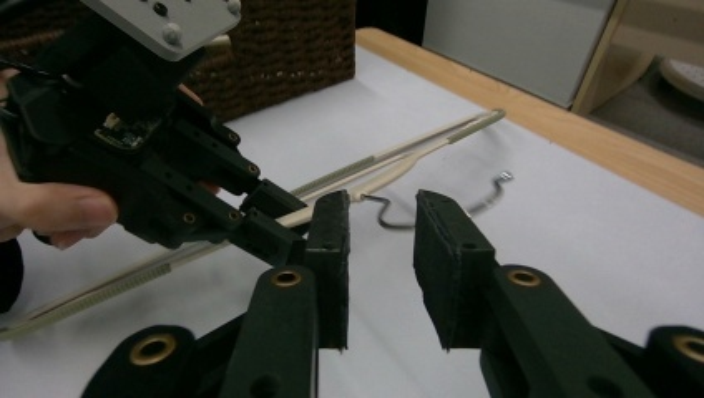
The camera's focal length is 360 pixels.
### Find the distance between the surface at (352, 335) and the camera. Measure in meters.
0.219 meters.

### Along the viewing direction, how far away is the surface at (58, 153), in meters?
0.129 meters.

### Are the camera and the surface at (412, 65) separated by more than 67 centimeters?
No.

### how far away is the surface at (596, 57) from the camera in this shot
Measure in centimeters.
119.5 centimeters.

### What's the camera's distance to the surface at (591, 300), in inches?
8.9 inches.

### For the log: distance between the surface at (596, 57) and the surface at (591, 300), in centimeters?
129.2 centimeters.

